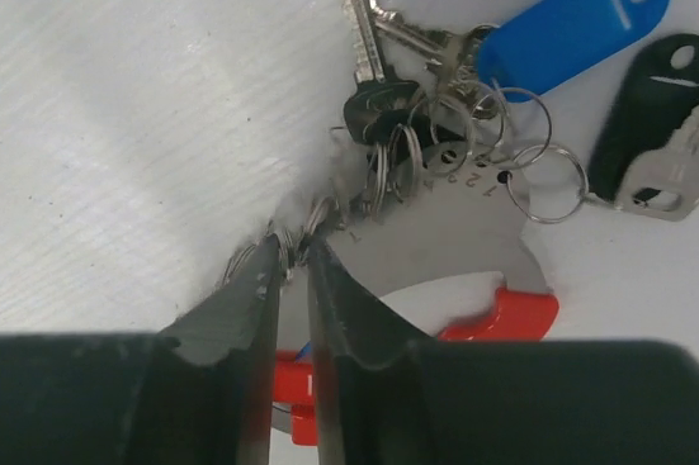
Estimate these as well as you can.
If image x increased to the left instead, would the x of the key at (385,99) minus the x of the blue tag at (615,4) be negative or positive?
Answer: positive
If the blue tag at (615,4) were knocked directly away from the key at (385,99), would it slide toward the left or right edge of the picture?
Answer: right
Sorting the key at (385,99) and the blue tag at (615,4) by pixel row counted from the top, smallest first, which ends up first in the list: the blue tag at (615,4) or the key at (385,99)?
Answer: the blue tag
